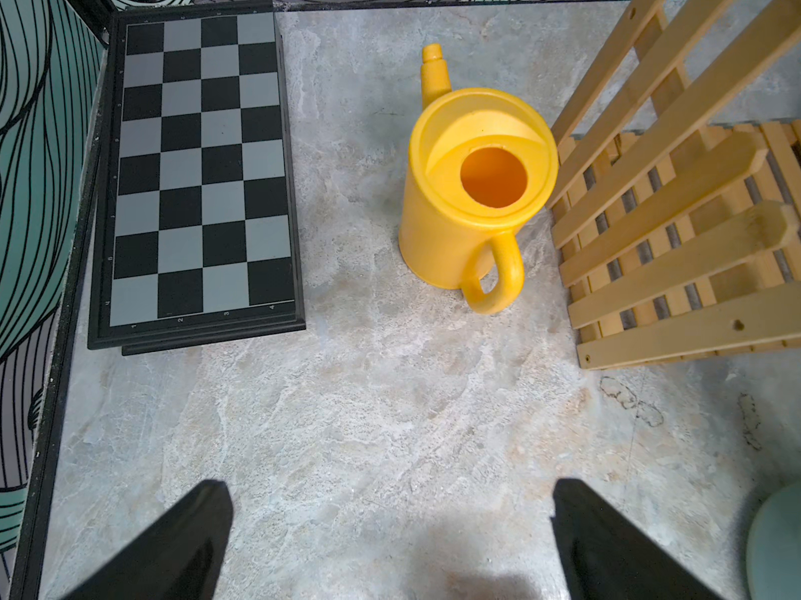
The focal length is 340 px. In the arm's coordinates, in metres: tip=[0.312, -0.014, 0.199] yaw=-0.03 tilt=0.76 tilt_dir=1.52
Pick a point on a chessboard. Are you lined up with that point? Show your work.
Chessboard: at (201, 166)
Going straight down, the gripper lands at: (386, 440)
Gap right in the image ≈ -0.162 m
Gap up in the image ≈ 0.215 m
Image right, in the arm's axes = (cos(yaw), sin(yaw)) = (cos(-0.03), sin(-0.03)) = (1.000, -0.030)
Image up, in the arm's axes = (-sin(yaw), cos(yaw)) = (0.030, 1.000)
Move = gap right · image right + gap up · image up = -0.162 · (1.000, -0.030) + 0.215 · (0.030, 1.000) = (-0.156, 0.220) m
Goal = tip + move = (0.312, -0.014) + (-0.156, 0.220) = (0.156, 0.206) m
Distance to move = √((-0.156)² + 0.220²) = 0.270 m
Lined up (within 0.02 m)? 0.270 ≥ 0.02, so no
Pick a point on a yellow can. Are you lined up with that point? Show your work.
Yellow can: at (467, 207)
Going straight down, the gripper lands at: (386, 440)
Gap right in the image ≈ 0.048 m
Gap up in the image ≈ 0.131 m
Image right, in the arm's axes = (cos(yaw), sin(yaw)) = (cos(-0.03), sin(-0.03)) = (1.000, -0.030)
Image up, in the arm's axes = (-sin(yaw), cos(yaw)) = (0.030, 1.000)
Move = gap right · image right + gap up · image up = 0.048 · (1.000, -0.030) + 0.131 · (0.030, 1.000) = (0.052, 0.130) m
Goal = tip + move = (0.312, -0.014) + (0.052, 0.130) = (0.364, 0.116) m
Distance to move = √(0.052² + 0.130²) = 0.140 m
Lined up (within 0.02 m)? 0.140 ≥ 0.02, so no
